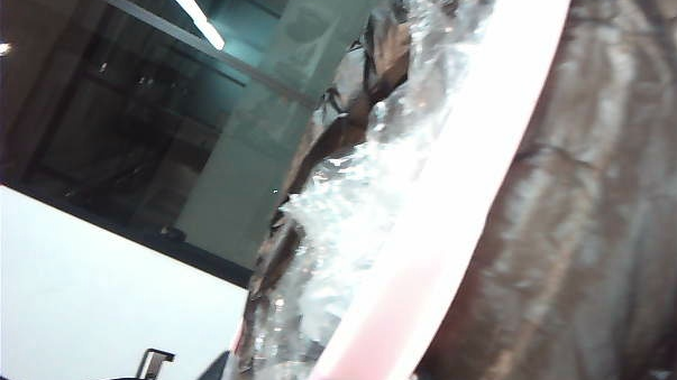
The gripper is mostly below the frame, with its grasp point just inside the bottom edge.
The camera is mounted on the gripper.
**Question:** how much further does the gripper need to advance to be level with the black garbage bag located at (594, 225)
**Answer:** 2.2 centimetres.

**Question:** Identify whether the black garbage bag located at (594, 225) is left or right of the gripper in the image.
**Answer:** Right.

